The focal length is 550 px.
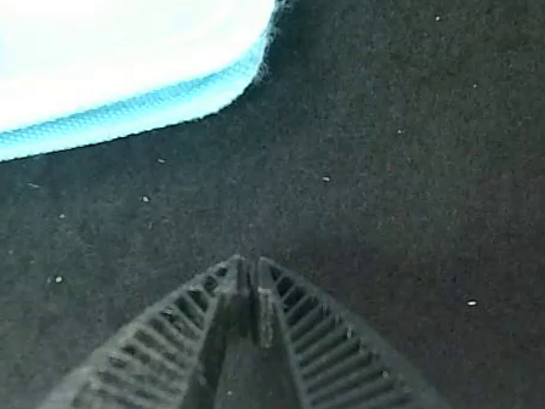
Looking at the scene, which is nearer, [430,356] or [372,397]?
[372,397]

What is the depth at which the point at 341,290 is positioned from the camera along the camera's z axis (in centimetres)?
13.9

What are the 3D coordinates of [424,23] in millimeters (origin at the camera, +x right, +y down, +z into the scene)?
(40, -47, 143)

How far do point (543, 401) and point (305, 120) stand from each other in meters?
0.092

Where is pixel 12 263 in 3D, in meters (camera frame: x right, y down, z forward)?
(-0.065, 0.015, 0.140)

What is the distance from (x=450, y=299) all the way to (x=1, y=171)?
4.65 inches

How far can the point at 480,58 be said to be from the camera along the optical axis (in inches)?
5.60

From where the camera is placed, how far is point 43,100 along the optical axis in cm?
12.7

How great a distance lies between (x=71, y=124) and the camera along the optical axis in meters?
0.137

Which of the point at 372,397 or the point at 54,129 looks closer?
the point at 372,397

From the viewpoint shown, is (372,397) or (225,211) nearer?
(372,397)

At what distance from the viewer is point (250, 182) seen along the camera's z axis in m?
0.141

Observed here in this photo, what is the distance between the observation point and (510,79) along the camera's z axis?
5.58 inches

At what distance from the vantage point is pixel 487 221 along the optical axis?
5.51 inches

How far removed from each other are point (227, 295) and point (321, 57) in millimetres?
66

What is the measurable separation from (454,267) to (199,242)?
65 mm

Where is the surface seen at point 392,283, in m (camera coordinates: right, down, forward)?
(0.031, 0.020, 0.140)

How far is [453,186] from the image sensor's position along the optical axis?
0.461 feet

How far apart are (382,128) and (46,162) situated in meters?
0.086

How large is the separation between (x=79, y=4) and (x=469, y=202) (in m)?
0.113

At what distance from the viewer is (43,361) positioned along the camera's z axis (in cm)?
13.9
